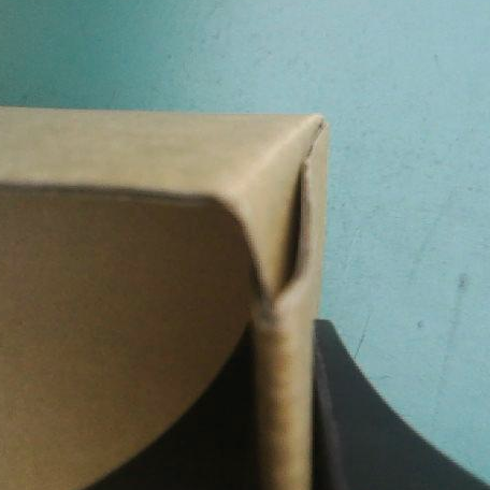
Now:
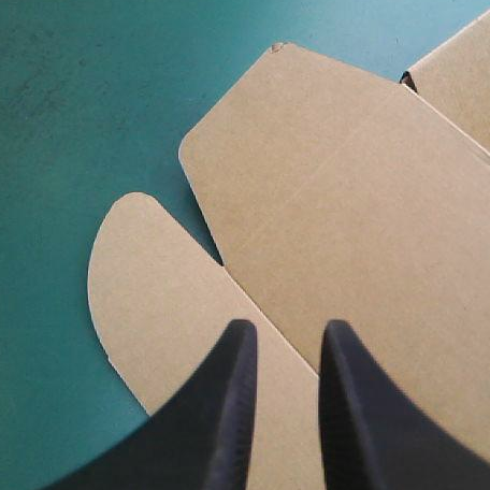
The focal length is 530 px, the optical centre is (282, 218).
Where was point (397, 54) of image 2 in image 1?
[458, 93]
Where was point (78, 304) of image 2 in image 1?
out of view
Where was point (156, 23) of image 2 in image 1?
[86, 79]
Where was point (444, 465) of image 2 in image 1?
on the gripper
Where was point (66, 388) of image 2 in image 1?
out of view
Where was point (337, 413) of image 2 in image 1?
on the gripper
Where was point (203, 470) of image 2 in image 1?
on the gripper
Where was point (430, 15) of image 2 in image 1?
out of view
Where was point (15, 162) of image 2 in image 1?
out of view
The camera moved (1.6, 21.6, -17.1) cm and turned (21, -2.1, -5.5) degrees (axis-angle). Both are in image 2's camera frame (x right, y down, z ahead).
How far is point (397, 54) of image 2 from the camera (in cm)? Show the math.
Match in image 1: (458, 93)
Lens distortion: small
Corrected for the turn = (458, 93) rotated by (-21, 2.1, 5.5) degrees = (480, 308)
Parallax in y = 308 - 54 = 254 px
Pixels from centre = 308 - 218 = 90 px
Depth = (focal length × move down - pixels from centre × move ahead) / parallax = (530 × 21.6 - 90 × (-17.1)) / 254 = (11448 - (-1539)) / 254 = 12987 / 254 = 51.1 cm
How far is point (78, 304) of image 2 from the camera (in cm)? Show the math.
Match in image 1: out of view, so can't triangulate
Depth ≈ 38.0 cm
